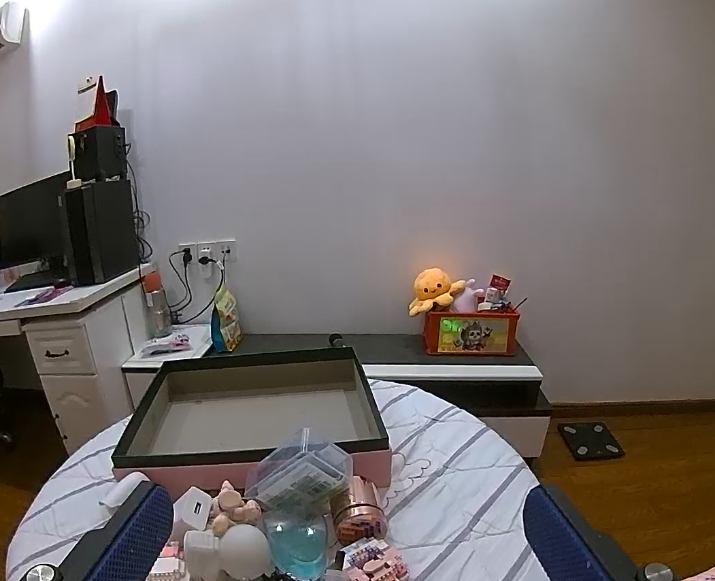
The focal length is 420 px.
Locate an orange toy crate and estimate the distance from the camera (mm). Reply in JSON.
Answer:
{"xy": [470, 330], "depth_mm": 1428}

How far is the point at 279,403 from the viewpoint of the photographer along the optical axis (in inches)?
21.59

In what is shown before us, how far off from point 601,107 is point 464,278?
969 millimetres

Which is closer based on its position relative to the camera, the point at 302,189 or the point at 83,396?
the point at 83,396

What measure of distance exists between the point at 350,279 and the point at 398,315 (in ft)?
0.777

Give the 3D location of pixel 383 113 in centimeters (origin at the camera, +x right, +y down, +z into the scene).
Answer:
(9.7, -66.7, 147.2)

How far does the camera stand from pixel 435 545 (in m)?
0.306

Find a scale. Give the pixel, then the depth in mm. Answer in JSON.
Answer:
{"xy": [589, 439], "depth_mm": 1521}

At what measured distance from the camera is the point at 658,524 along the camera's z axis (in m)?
1.014

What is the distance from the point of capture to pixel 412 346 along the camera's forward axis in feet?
5.026

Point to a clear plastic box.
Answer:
(303,470)

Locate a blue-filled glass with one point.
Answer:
(294,548)

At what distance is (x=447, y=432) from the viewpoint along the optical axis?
47.5cm

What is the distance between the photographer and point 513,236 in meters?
1.562

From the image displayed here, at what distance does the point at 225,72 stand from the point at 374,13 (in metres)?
0.610

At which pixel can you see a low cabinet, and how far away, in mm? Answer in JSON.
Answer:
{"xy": [450, 371], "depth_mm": 1319}

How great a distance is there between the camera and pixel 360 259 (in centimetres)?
160.6

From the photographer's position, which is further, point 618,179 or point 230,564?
point 618,179

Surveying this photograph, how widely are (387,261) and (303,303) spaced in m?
0.366

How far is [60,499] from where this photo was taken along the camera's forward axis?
330 mm

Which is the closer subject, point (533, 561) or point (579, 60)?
point (533, 561)

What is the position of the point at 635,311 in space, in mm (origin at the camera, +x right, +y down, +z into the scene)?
(1248, 39, 1598)
